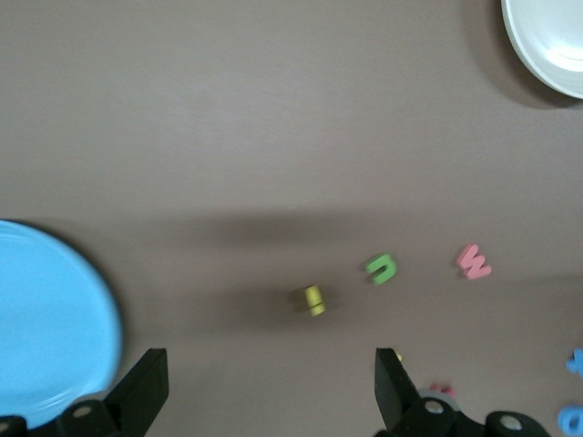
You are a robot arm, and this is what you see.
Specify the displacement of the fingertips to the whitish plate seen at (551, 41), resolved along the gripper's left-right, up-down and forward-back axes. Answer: Right by 24.1 cm / up by 21.1 cm / forward by 17.0 cm
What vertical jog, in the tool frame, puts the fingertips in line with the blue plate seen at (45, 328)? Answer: Down by 4.2 cm
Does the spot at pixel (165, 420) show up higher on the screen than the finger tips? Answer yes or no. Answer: No
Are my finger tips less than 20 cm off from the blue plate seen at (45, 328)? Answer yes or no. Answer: No
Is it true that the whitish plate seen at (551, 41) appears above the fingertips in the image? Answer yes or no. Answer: Yes
